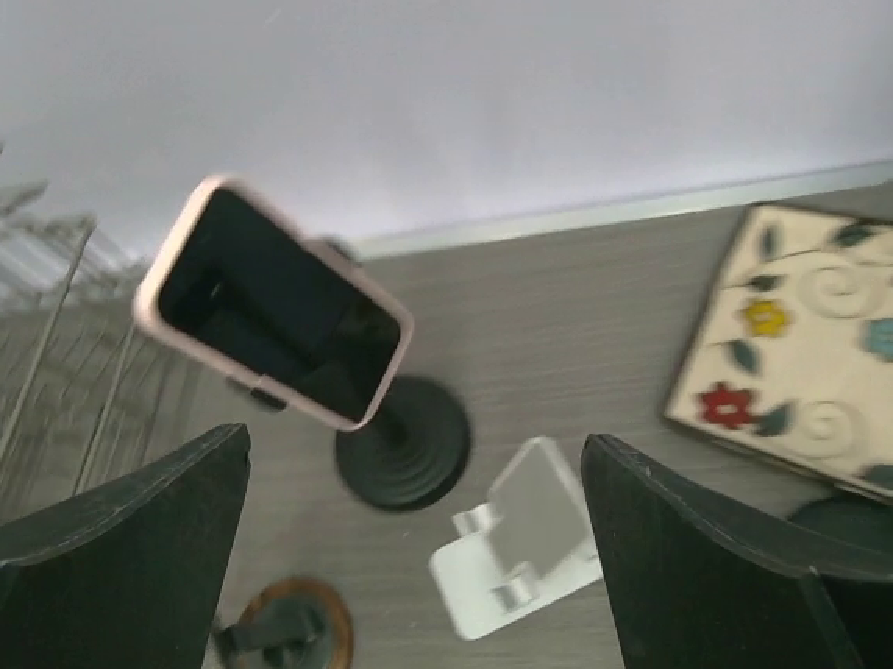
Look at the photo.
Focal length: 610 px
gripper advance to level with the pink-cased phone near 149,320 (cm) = 9
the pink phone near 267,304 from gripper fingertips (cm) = 16
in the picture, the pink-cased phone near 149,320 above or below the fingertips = above
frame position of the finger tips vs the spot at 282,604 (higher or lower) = higher
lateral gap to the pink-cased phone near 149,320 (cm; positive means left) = 11
